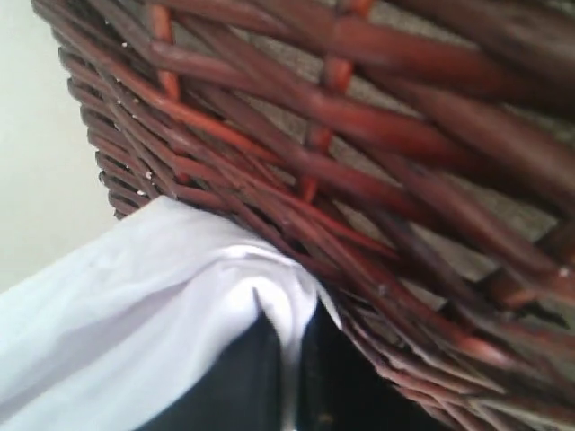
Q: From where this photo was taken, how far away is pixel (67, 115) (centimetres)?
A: 36.8 cm
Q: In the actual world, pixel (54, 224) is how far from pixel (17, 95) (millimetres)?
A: 138 mm
